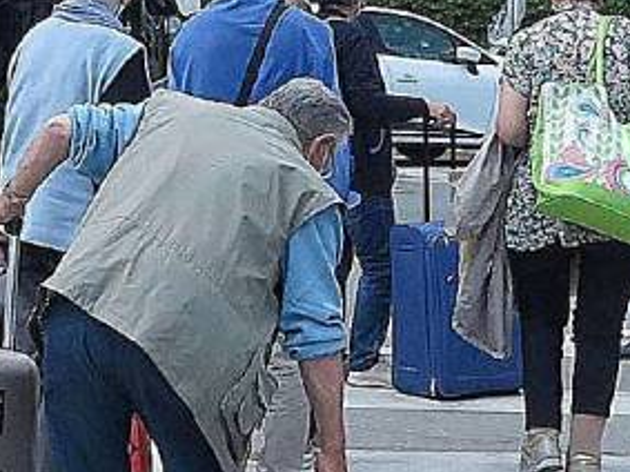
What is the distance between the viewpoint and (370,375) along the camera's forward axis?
19827 millimetres

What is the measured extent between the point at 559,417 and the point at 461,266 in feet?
2.32

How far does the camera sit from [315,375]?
9.43 m

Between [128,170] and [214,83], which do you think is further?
[214,83]

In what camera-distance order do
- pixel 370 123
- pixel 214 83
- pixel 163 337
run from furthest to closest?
1. pixel 370 123
2. pixel 214 83
3. pixel 163 337

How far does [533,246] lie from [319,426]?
17.3ft

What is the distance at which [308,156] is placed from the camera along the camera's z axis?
9.84 metres

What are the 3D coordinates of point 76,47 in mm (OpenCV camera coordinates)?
(-684, -540, 12510)

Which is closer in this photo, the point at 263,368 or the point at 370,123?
the point at 263,368

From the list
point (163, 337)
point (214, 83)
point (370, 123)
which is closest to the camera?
point (163, 337)

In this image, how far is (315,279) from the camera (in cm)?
941

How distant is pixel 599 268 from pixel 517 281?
1.26 feet

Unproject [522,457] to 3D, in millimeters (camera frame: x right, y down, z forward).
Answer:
(752, 804, 15844)

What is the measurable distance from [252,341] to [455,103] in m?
35.1

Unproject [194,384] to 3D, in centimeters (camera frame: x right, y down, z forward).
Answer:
(-26, 32, 928)

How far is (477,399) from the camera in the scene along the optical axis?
19064mm

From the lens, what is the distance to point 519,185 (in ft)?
48.9

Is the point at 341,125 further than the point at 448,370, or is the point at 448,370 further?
the point at 448,370

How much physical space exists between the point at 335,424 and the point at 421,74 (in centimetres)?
3518

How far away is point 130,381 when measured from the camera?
9.39 meters

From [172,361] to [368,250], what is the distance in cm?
964

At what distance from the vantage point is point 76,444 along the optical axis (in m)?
9.67

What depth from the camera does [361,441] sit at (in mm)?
17303
